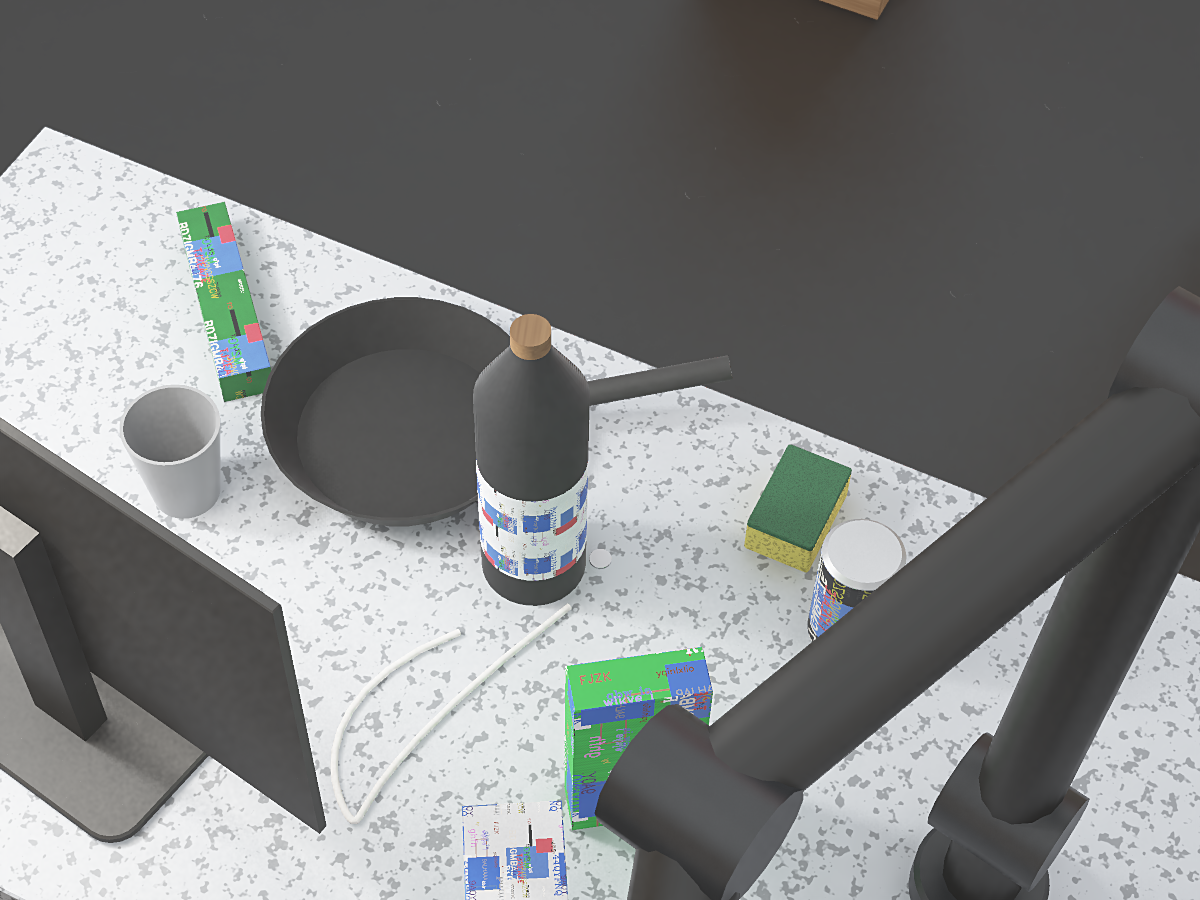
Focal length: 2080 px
### Pick the farther one: point (768, 779) or point (830, 344).
Point (830, 344).

### the pan located at (404, 406) further than 10 feet from cam
Yes or no?
No.

### Looking at this photo, would you say point (794, 804) is nearer to the camera than the sponge located at (797, 508)? Yes or no?
Yes.

### Quick one: depth of point (885, 64)?
Approximately 9.8 feet.

### Given 10 feet, is the coin located at (600, 558) nearer the camera than that? Yes or no?
Yes.

### Which object, point (837, 40) or point (583, 653), has more distance to the camera?
Point (837, 40).

### Find the depth of point (3, 651).
Approximately 5.5 feet.

